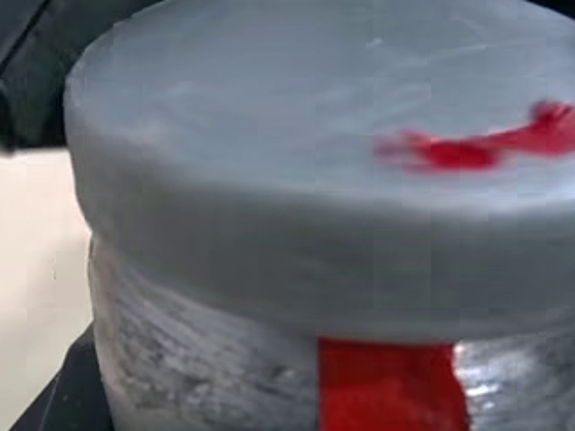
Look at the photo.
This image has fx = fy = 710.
Measured from the camera, pixel (134, 4) is 7 centimeters away.
From the viewpoint of this photo, pixel (368, 42) is 6 centimeters away.
The camera sees pixel (276, 62) at a depth of 6 centimeters.
